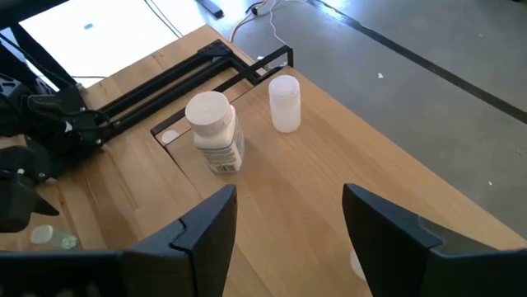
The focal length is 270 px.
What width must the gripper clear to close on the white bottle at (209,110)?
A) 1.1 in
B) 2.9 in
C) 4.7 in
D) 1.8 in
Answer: D)
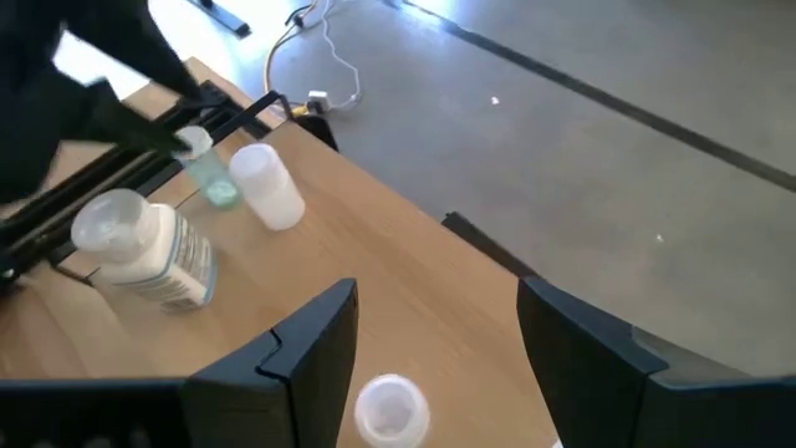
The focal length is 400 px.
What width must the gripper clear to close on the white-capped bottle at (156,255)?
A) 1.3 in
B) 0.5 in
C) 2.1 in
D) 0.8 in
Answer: C)
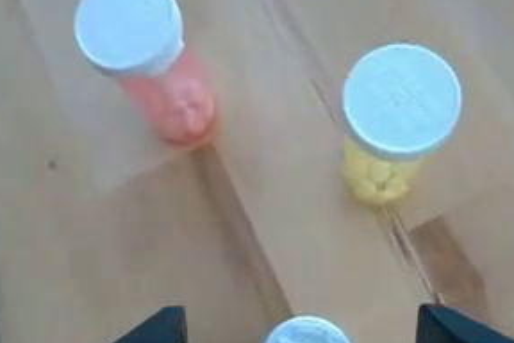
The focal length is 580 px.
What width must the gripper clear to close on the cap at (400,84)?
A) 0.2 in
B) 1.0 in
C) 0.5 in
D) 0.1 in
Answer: B)
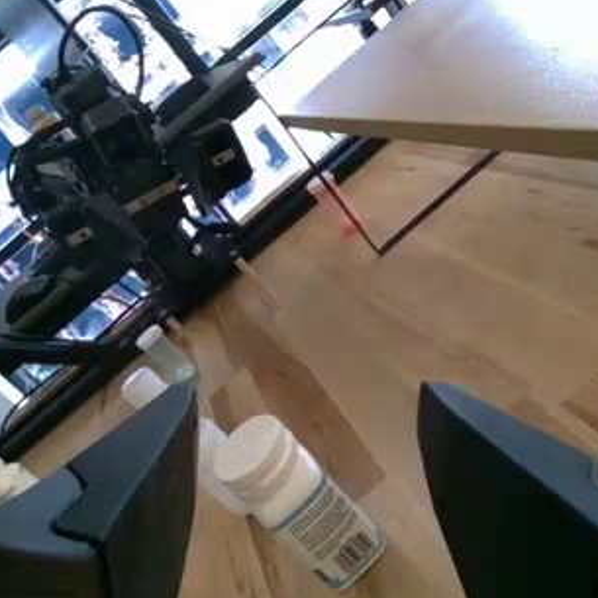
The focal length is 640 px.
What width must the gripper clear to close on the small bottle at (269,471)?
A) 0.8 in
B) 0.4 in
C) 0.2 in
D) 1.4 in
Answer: D)
